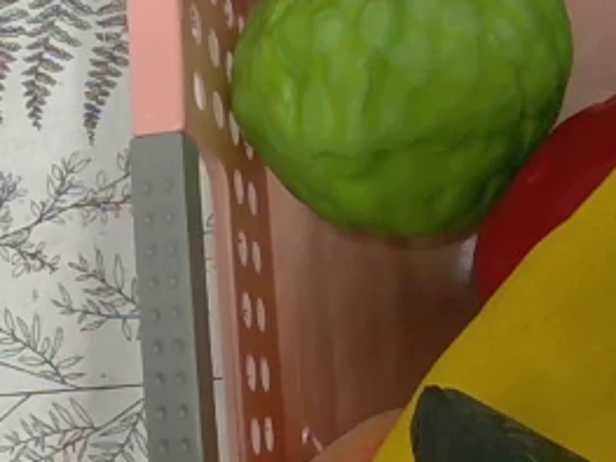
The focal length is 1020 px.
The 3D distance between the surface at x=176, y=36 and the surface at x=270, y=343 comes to 8.9 cm.
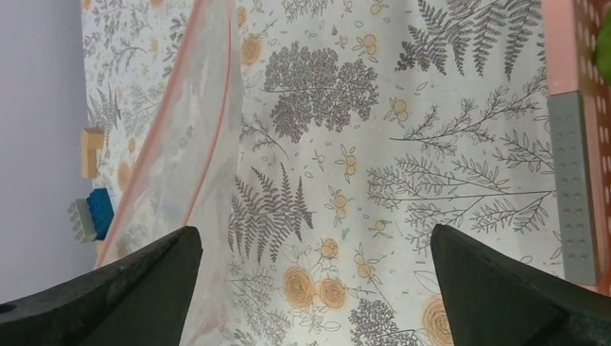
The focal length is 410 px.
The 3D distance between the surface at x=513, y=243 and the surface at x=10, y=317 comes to 26.4 cm.
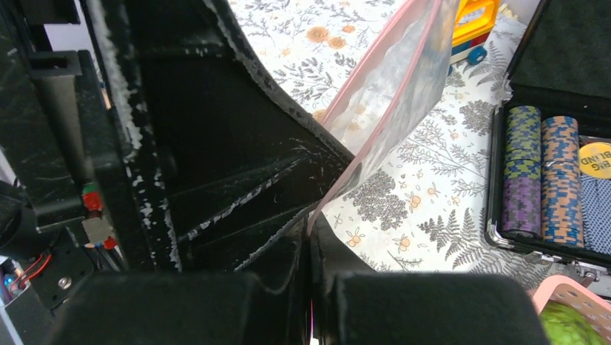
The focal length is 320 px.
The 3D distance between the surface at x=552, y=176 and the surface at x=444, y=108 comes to 16.7 cm.
